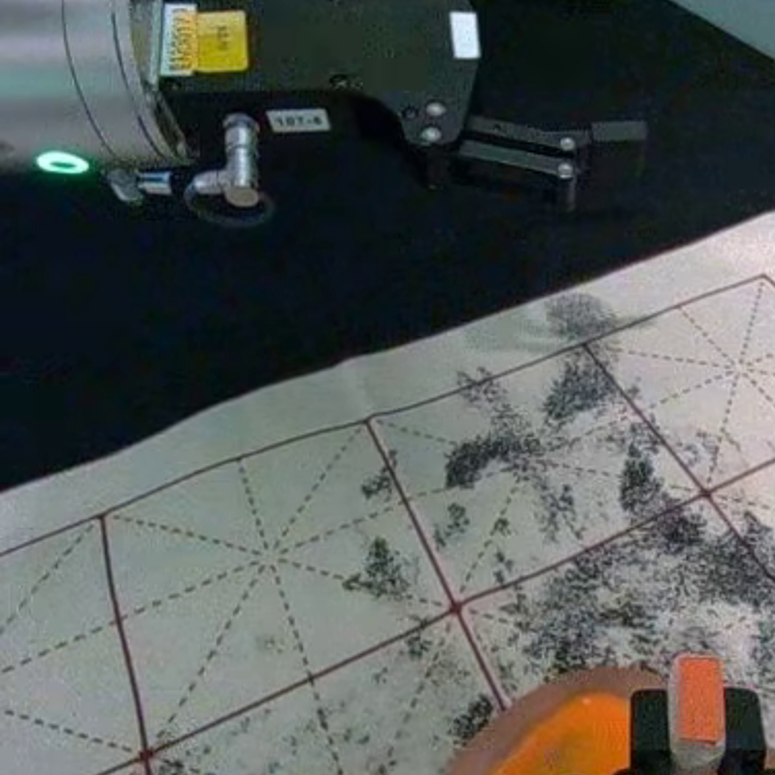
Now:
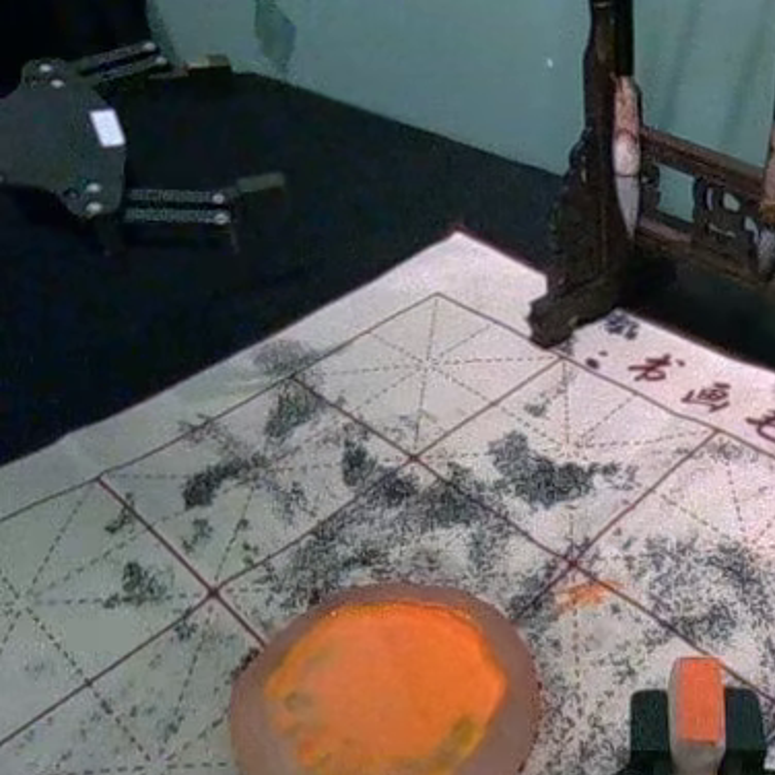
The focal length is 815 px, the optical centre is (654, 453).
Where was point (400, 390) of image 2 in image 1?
[704, 395]
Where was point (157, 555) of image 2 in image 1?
[407, 539]
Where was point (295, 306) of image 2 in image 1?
[604, 255]
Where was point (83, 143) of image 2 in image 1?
[435, 51]
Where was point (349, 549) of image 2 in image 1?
[612, 596]
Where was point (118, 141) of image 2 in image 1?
[473, 53]
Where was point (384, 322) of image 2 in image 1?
[698, 299]
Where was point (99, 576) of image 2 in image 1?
[346, 546]
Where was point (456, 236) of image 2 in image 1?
out of view
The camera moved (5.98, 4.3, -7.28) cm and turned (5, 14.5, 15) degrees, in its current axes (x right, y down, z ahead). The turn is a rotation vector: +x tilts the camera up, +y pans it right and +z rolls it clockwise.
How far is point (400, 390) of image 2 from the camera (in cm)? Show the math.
Match in image 1: (704, 395)
Lens distortion: small
Corrected for the turn = (704, 395) rotated by (-5, -14.5, -15) degrees = (490, 482)
Disparity in y = 482 - 390 = 92 px
Pixels from centre = 482 - 453 = 29 px
Depth = (focal length * move down - pixels from centre * move ahead) / disparity = (815 * 4.3 - 29 * (-7.28)) / 92 = (3504.5 - (-211.12)) / 92 = 3715.62 / 92 = 40.4 cm
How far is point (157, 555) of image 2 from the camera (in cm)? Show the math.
Match in image 1: (407, 539)
Lens distortion: small
Corrected for the turn = (407, 539) rotated by (-5, -14.5, -15) degrees = (200, 725)
Disparity in y = 725 - 555 = 170 px
Pixels from centre = 725 - 453 = 272 px
Depth = (focal length * move down - pixels from centre * move ahead) / disparity = (815 * 4.3 - 272 * (-7.28)) / 170 = (3504.5 - (-1980.16)) / 170 = 5484.66 / 170 = 32.3 cm
